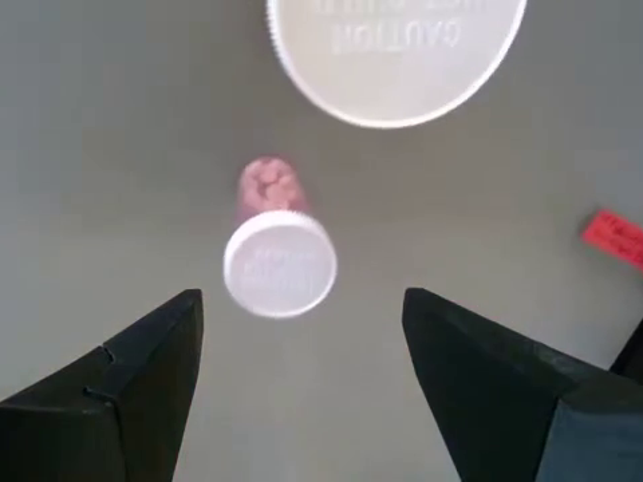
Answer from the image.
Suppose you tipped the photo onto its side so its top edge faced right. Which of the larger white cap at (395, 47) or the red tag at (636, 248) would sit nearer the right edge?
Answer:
The larger white cap
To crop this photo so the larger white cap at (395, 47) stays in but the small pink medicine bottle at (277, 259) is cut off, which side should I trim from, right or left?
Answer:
Left
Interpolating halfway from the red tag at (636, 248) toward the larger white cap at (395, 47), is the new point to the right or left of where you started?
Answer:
Left
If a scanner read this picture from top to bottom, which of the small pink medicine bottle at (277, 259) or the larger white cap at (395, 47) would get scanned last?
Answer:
The small pink medicine bottle
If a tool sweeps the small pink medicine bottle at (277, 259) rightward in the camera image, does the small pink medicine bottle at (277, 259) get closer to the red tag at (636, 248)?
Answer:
Yes
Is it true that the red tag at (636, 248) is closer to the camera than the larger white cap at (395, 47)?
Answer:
No
